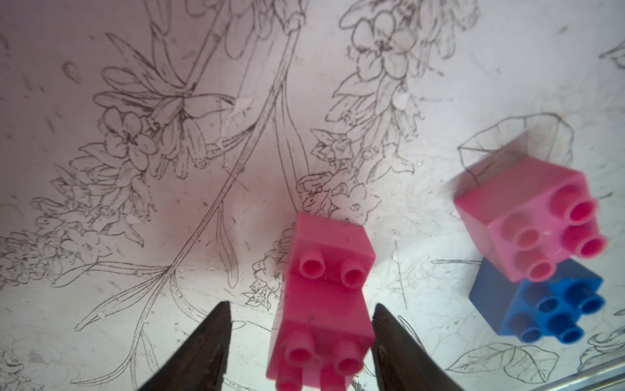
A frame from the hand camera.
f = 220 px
Is the arm lined up on the pink lego brick at pixel (528, 213), give or take 40 mm?
no
How far must the fingertips go to be at the blue brick at pixel (528, 310), in millimetres? Tell me briefly.
I'd put it at 95 mm.
How far away does the pink lego brick at pixel (528, 213) sit from the point where this was shot, in millimetres? Tell me briefly.
76 mm, roughly.
